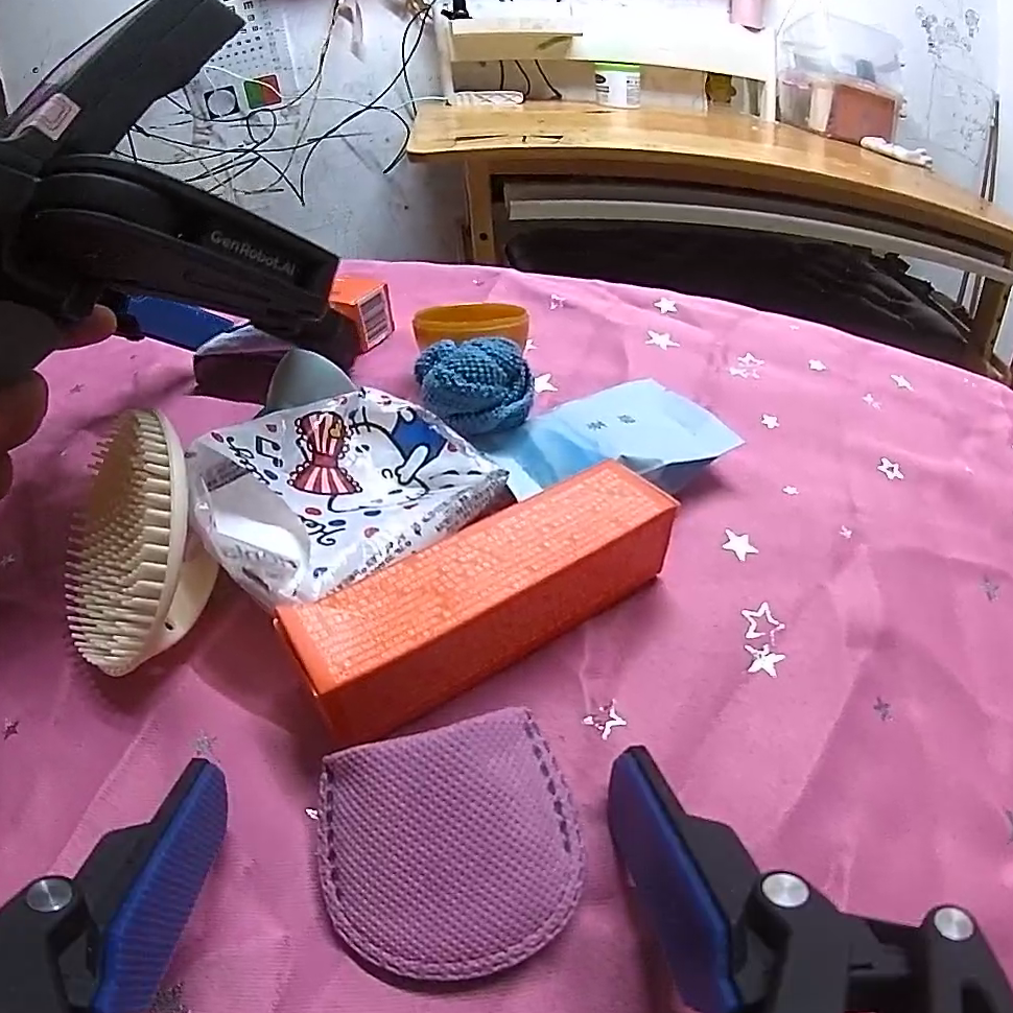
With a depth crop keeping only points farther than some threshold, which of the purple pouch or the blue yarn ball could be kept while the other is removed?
The blue yarn ball
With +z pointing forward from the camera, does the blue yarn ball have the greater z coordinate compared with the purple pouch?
Yes
